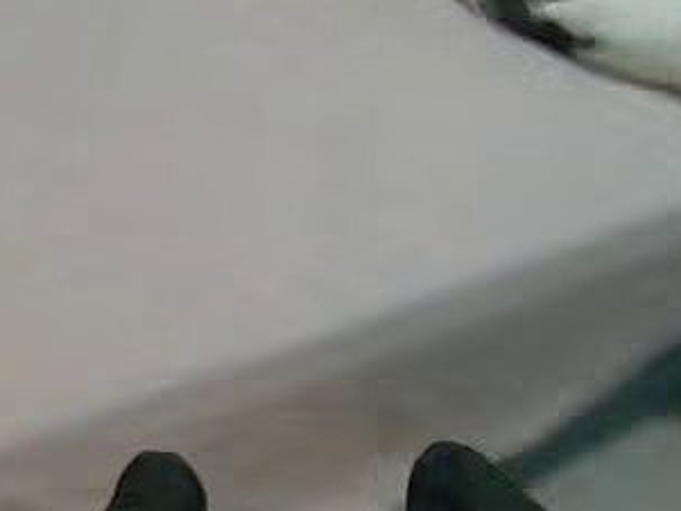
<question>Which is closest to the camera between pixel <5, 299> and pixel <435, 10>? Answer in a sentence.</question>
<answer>Of the two, pixel <5, 299> and pixel <435, 10>, the one nearest the camera is pixel <5, 299>.</answer>
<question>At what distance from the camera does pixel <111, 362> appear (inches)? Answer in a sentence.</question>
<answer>From where the picture was taken, pixel <111, 362> is about 22.3 in away.</answer>
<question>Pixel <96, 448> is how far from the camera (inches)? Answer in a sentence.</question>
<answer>The estimated depth of pixel <96, 448> from the camera is 20.4 in.</answer>
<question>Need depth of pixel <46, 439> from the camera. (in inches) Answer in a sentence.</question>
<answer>Relative to the camera, pixel <46, 439> sits at a depth of 20.0 in.</answer>
